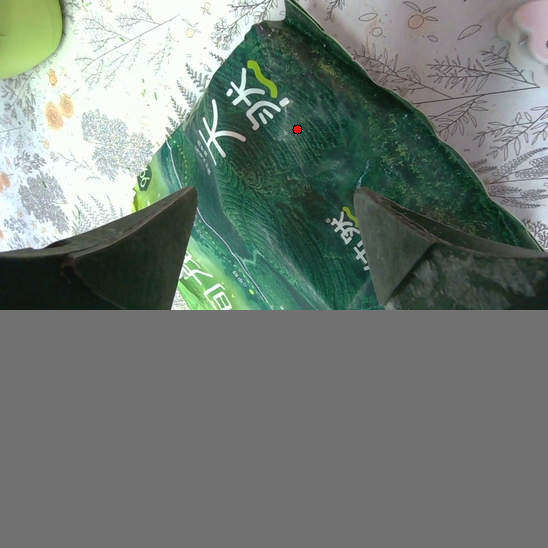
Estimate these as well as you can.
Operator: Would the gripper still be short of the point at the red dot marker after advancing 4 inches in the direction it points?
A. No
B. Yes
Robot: A. No
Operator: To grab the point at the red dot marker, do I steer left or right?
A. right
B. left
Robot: A. right
